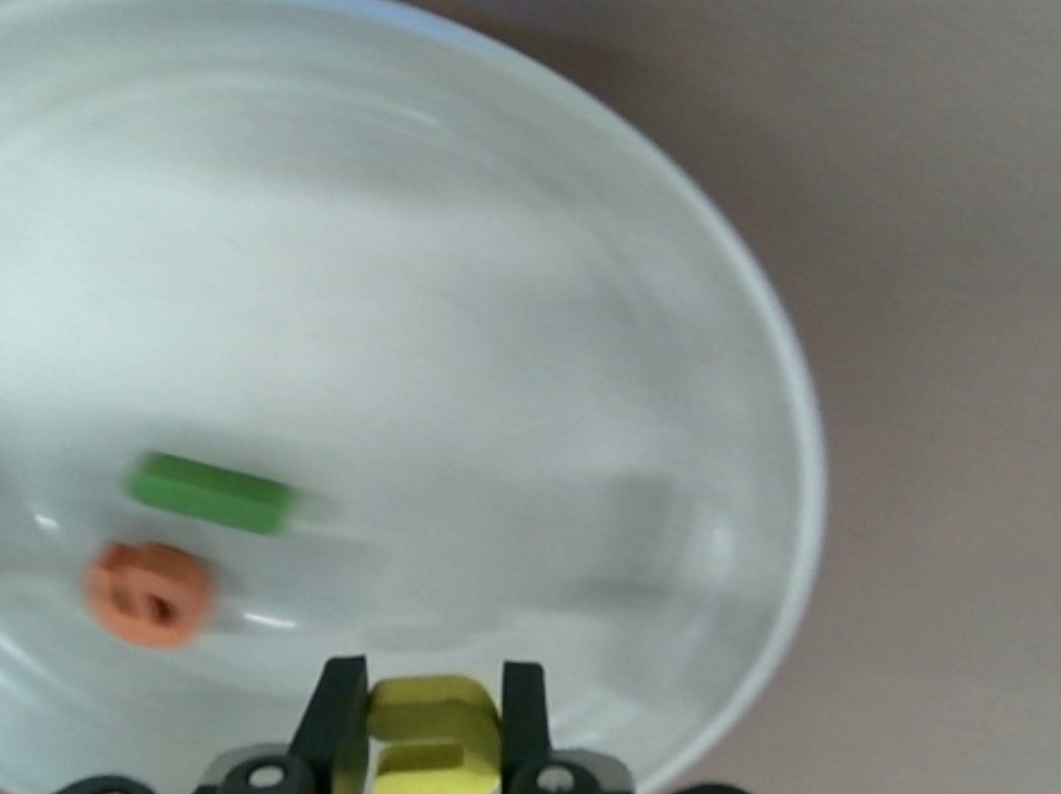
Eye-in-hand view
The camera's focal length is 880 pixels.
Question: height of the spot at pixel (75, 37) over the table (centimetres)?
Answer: Its height is 2.1 centimeters.

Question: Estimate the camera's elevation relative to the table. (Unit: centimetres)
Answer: It's 15.3 centimeters up.

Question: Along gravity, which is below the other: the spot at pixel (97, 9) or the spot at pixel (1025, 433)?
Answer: The spot at pixel (1025, 433) is lower.

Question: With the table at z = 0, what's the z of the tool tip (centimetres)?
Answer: The drop is 3.9 centimeters.

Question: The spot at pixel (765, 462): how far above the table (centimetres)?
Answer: Its height is 1.9 centimeters.

